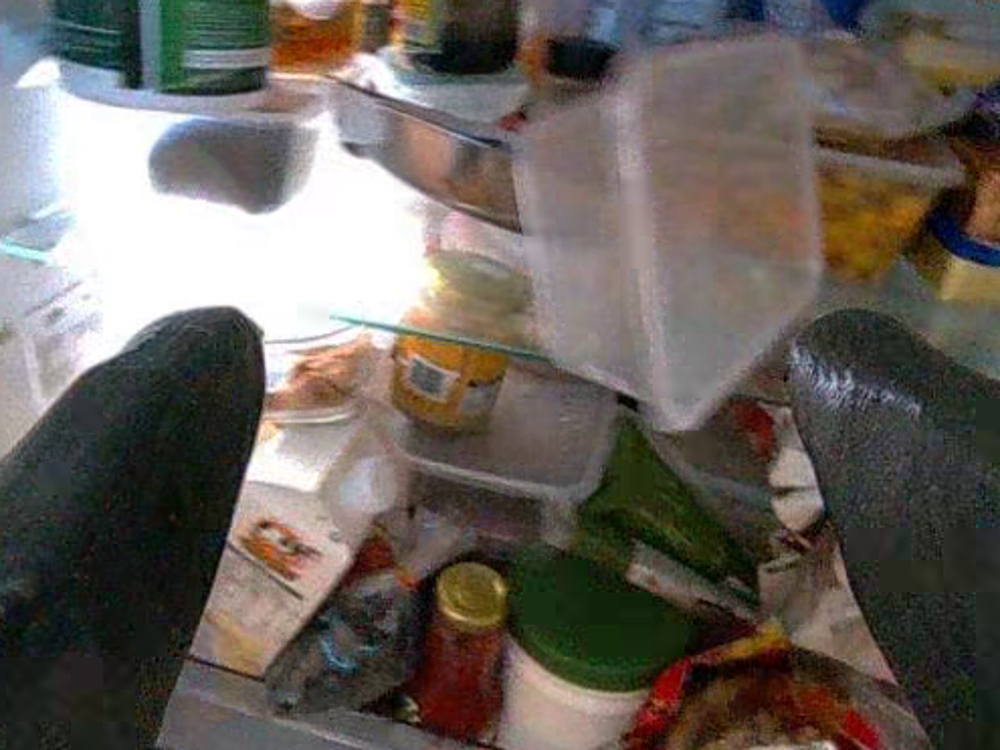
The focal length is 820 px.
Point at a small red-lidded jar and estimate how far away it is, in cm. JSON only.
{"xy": [463, 645], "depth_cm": 42.1}
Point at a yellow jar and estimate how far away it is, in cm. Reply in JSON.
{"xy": [455, 358], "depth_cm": 45.2}
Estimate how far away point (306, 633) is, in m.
0.44
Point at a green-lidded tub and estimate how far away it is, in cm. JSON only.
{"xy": [590, 627], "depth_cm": 42.4}
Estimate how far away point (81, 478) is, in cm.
6.3
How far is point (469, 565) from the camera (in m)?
0.43
